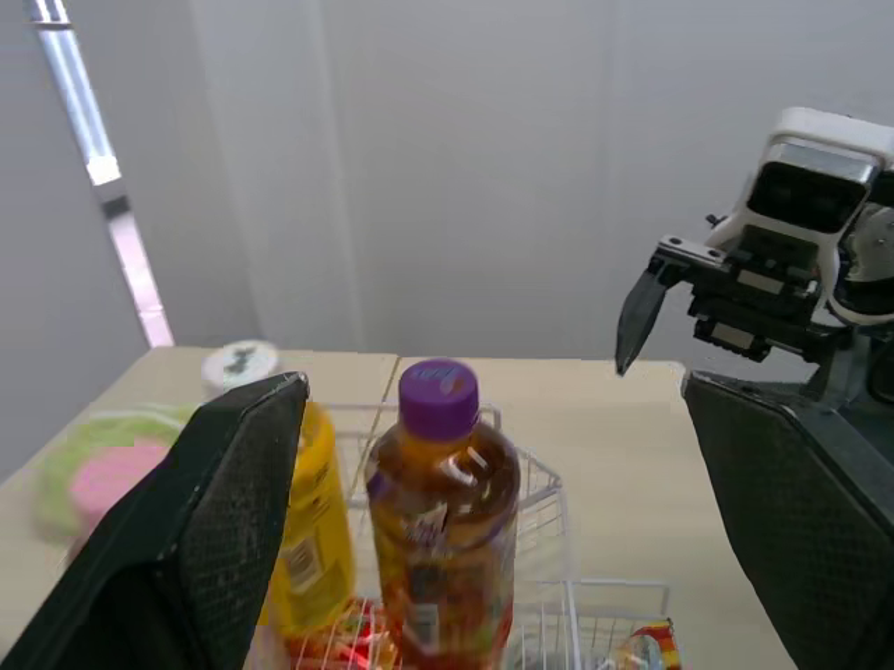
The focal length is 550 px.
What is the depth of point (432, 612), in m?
0.223
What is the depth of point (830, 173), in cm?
19.6
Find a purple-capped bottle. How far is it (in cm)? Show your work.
Location: (442, 471)
Opposite edges: (372, 514), (516, 514)
Size in the image = 516 - 372 = 144 px
Real size ≈ 5.6 cm
Distance = focal length · real size / size in the image = 550 · 5.6 / 144 = 21.4 cm
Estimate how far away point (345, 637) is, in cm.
30.3
